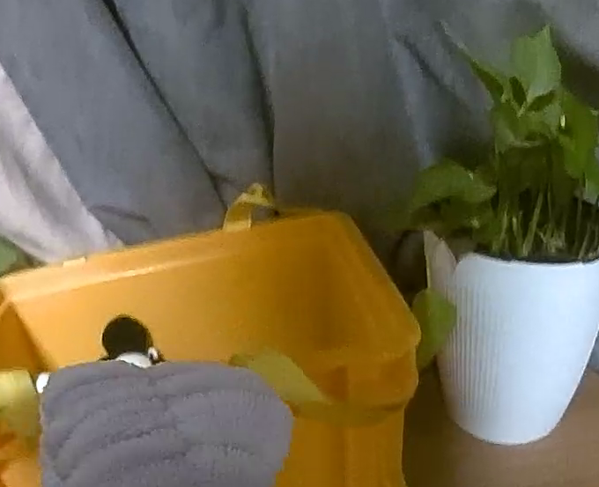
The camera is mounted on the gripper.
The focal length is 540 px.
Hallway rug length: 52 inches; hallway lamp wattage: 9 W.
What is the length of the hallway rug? The hallway rug is 52 inches long.
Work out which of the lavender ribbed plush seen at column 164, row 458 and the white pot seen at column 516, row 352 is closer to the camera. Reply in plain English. Of the lavender ribbed plush seen at column 164, row 458 and the white pot seen at column 516, row 352, the one in front from the camera's view is the lavender ribbed plush.
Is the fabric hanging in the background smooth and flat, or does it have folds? It has folds.
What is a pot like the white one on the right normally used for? It is normally used for holding a growing plant.
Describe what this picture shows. A soft, ribbed greyish item is in front of an open orange-yellow bin, with a leafy green plant in a white pot to the right and grey fabric hanging behind.
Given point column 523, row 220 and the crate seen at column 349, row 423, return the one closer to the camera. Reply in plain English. Between point column 523, row 220 and the crate seen at column 349, row 423, the one closer to the camera is the crate seen at column 349, row 423.
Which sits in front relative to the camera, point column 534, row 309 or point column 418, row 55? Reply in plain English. Comparing point column 534, row 309 and point column 418, row 55, the smaller distance from the camera belongs to point column 534, row 309.
